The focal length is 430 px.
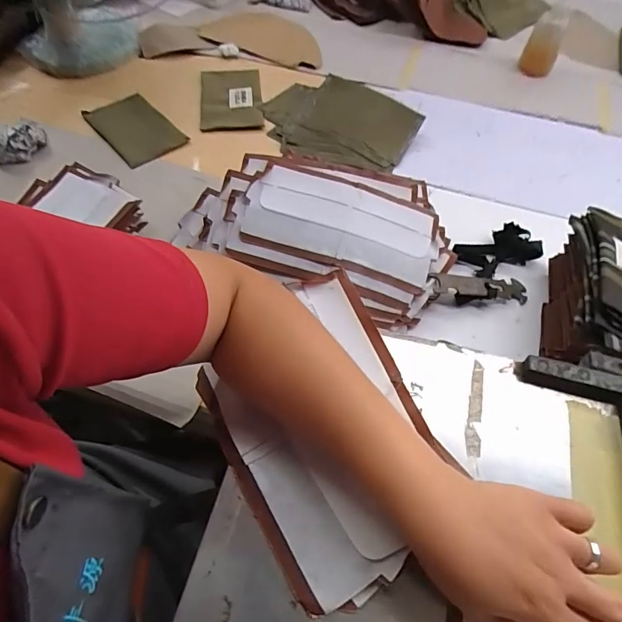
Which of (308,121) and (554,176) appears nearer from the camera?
(554,176)

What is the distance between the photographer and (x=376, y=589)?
27.3 centimetres

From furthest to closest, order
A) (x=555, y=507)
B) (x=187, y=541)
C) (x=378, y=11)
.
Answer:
(x=378, y=11), (x=187, y=541), (x=555, y=507)

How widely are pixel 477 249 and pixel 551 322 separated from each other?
150 mm

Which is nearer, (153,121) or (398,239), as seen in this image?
(398,239)

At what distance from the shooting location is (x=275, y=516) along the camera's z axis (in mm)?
297

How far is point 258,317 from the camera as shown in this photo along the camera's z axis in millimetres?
309

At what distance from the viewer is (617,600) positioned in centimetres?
23.8

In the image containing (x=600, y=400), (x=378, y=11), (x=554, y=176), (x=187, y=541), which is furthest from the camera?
(x=378, y=11)

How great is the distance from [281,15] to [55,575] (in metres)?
1.173

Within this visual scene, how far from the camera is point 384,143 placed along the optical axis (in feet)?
2.368

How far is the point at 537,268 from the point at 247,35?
825 millimetres

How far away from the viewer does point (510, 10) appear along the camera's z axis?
3.145 ft

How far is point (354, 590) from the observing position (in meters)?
0.272

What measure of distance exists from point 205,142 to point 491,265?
0.518 meters

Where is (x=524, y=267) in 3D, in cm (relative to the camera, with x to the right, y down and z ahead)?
(29.7, -6.1, 60.1)

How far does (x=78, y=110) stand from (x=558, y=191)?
83.7 centimetres

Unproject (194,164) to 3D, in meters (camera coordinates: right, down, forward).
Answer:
(-0.196, -0.247, 0.727)

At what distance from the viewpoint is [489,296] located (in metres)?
0.555

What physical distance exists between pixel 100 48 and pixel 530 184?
851 millimetres

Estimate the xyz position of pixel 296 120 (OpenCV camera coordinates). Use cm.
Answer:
(-2.7, -34.5, 78.2)

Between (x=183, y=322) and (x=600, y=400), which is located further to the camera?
(x=600, y=400)

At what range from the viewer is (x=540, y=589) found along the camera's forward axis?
236mm
